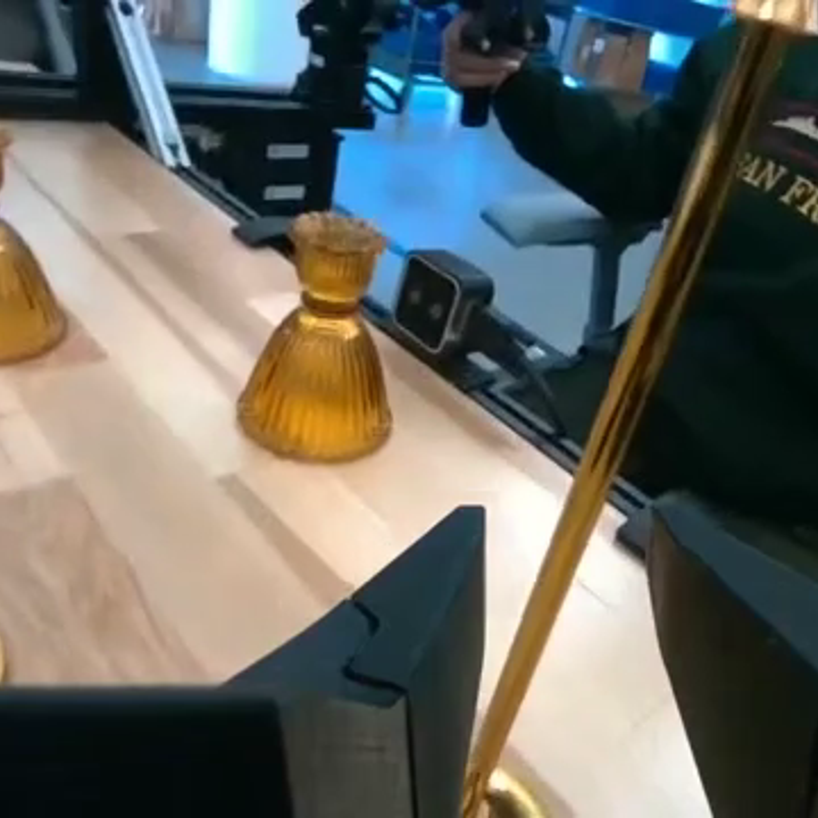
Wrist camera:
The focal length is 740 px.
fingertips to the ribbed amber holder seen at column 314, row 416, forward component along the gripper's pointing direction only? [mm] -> 224 mm
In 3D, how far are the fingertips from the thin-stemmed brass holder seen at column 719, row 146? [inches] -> 2.3 in
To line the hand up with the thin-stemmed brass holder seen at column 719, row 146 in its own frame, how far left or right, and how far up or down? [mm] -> right by 19 mm, then up by 56 mm
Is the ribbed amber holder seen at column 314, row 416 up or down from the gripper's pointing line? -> down
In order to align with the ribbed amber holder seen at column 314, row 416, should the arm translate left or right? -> left
